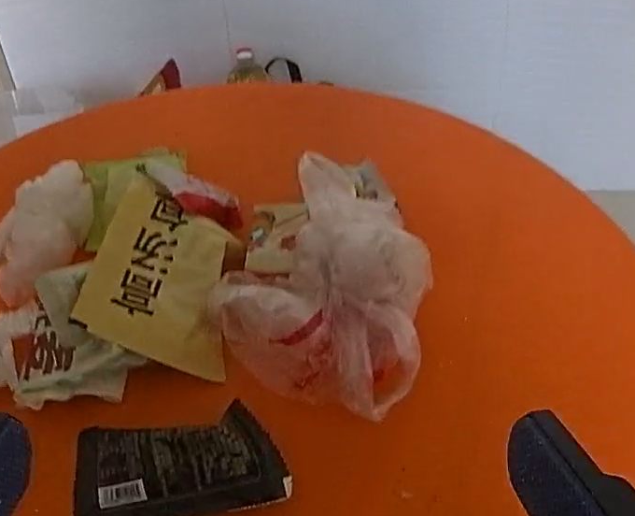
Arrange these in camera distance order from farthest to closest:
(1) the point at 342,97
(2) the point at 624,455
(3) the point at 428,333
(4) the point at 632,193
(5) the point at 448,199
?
(4) the point at 632,193 > (1) the point at 342,97 > (5) the point at 448,199 > (3) the point at 428,333 > (2) the point at 624,455

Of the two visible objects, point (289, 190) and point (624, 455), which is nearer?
point (624, 455)

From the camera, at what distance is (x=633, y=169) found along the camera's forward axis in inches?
57.12

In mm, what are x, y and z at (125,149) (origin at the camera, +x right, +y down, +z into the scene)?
(-146, -83, 418)

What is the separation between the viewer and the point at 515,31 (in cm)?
118.5

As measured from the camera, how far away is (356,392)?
241 millimetres

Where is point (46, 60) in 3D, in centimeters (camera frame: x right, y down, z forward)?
(-63.3, -47.0, 119.9)

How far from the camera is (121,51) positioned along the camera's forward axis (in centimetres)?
120.4

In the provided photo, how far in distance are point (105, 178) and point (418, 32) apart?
3.336 feet

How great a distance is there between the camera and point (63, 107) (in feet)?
3.825

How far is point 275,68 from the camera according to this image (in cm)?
123.7

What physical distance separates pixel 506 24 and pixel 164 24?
76.2 cm

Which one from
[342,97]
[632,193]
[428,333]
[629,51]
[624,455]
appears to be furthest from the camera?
[632,193]

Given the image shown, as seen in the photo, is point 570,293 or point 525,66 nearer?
point 570,293

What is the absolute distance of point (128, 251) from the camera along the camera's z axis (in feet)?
0.909

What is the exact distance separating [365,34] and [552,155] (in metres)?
0.604

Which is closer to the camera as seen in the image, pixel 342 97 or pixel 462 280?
pixel 462 280

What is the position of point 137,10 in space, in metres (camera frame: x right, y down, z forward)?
(-0.384, -0.542, 1.135)

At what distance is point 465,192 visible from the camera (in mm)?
371

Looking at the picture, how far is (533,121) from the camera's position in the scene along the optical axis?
135.4 centimetres

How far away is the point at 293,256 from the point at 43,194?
158mm

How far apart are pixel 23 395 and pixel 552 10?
1.283 m

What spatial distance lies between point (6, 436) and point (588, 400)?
0.257 meters
